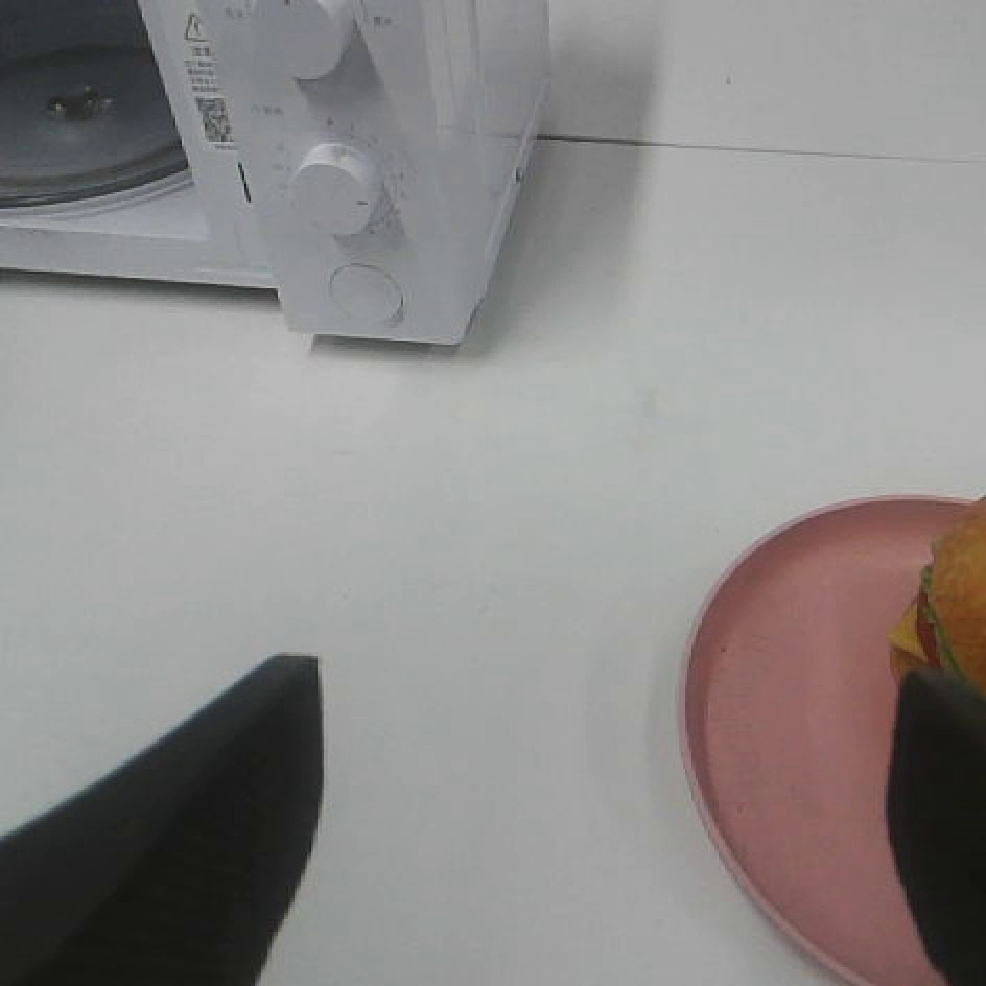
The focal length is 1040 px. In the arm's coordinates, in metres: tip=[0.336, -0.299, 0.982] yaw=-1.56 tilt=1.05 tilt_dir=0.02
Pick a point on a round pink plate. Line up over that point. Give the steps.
Round pink plate: pixel (786, 692)
Spot straight below the gripper: below the image
Error right in the image ≈ 0.067 m
Error up in the image ≈ 0.124 m
Image right, in the arm's axes = (cos(yaw), sin(yaw)) = (cos(-1.56), sin(-1.56)) = (0.011, -1.000)
Image up, in the arm's axes = (-sin(yaw), cos(yaw)) = (1.000, 0.011)
Move = error right · image right + error up · image up = 0.067 · (0.011, -1.000) + 0.124 · (1.000, 0.011) = (0.125, -0.066) m
New position = tip + move = (0.336, -0.299) + (0.125, -0.066) = (0.461, -0.365) m
Distance to move = √(0.125² + (-0.066)²) = 0.141 m
Lined up before the move (within 0.02 m)? 0.141 ≥ 0.02, so no
